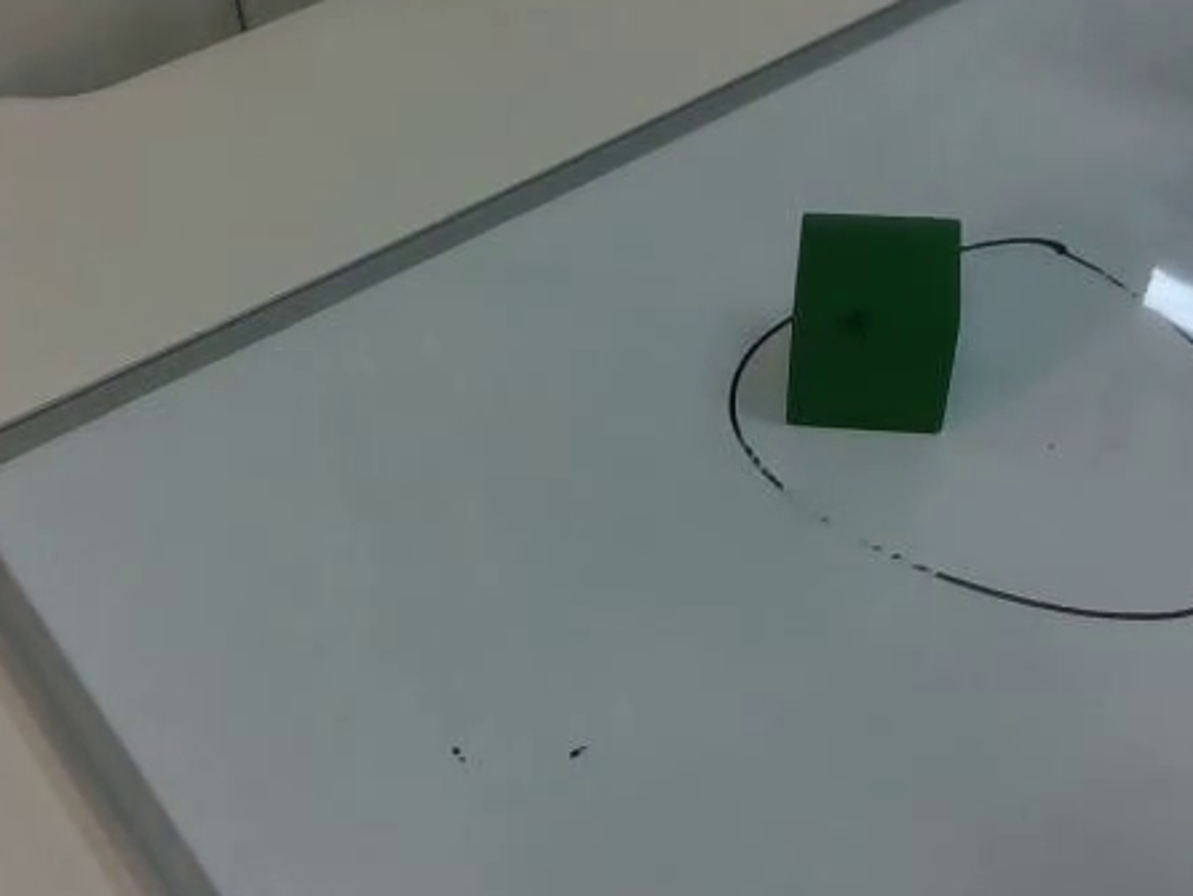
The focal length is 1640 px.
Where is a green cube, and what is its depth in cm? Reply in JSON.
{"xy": [881, 276], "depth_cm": 50.4}
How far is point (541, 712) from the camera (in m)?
0.470
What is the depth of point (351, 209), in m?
0.634
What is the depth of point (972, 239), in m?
0.597
